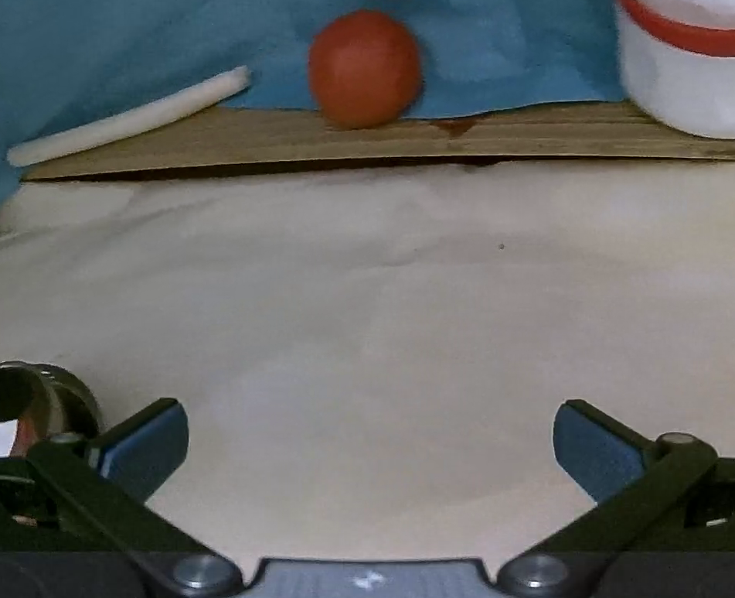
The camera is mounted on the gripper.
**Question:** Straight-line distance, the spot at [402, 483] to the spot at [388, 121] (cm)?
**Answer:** Approx. 20.6 cm.

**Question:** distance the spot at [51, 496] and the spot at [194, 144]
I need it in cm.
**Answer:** Approx. 34.6 cm.

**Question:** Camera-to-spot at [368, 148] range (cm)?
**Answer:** Approx. 33.3 cm.

